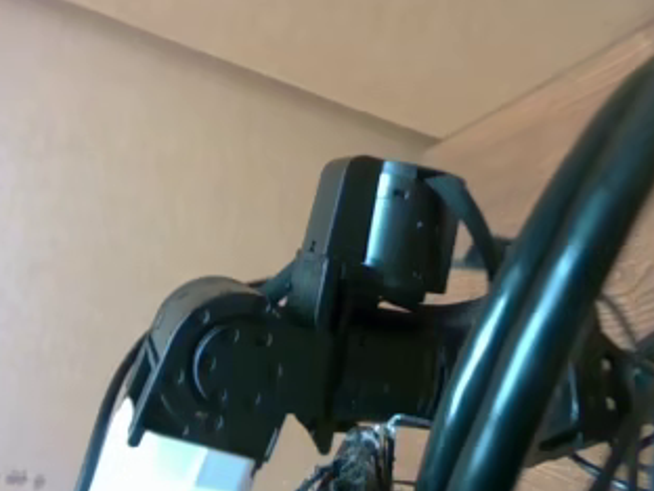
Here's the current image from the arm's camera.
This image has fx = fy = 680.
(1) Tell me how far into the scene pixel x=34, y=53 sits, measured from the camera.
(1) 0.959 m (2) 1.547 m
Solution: (1) 0.959 m
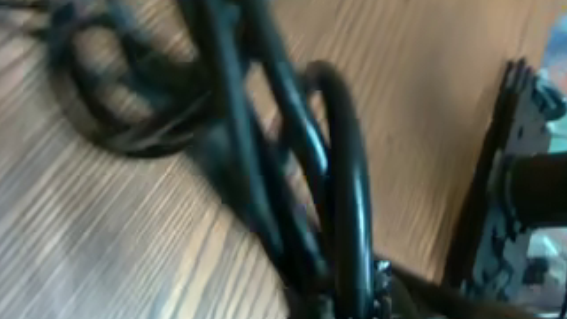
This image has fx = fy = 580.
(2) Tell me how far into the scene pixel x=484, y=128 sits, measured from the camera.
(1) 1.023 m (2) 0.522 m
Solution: (2) 0.522 m
